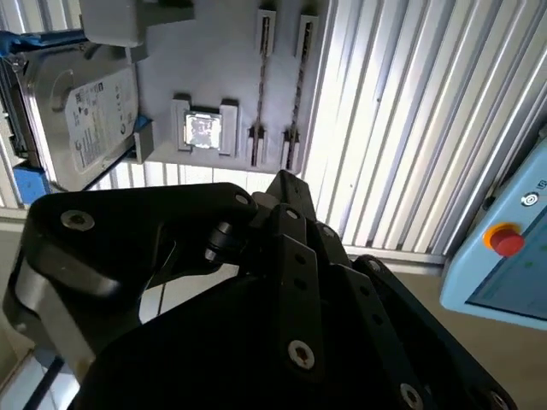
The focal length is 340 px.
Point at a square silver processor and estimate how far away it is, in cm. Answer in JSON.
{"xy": [202, 127], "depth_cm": 33.5}
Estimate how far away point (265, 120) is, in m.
0.34
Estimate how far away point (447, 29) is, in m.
0.30
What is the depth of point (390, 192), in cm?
39.3
